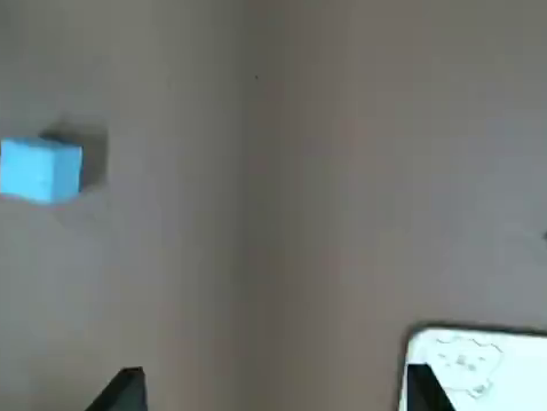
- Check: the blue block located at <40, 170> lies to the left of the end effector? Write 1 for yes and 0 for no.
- 1
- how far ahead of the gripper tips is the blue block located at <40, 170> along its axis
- 32.0 centimeters ahead.
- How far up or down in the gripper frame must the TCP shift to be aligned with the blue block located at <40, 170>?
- The blue block located at <40, 170> is 6.3 centimeters up.
